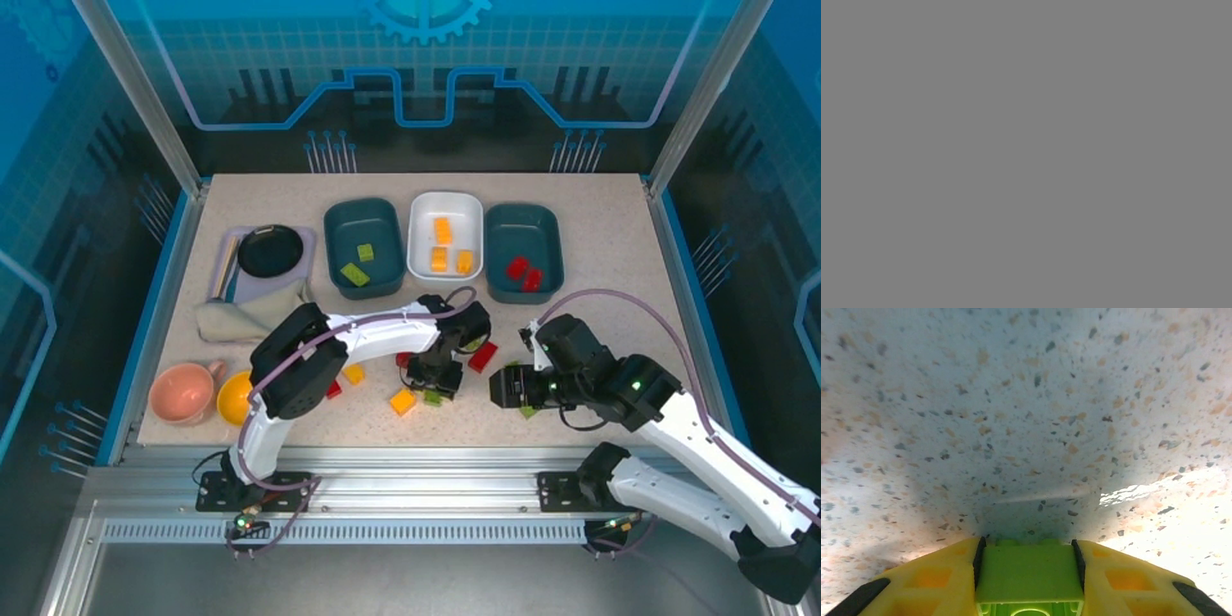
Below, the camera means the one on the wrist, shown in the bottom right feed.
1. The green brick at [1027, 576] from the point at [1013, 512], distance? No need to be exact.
Around 2 cm.
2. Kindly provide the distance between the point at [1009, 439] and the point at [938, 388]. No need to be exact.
Around 2 cm.
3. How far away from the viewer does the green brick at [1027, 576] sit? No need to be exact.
Around 8 cm.
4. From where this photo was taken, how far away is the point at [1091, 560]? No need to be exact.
Around 7 cm.
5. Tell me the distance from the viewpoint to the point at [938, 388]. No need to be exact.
Around 6 cm.
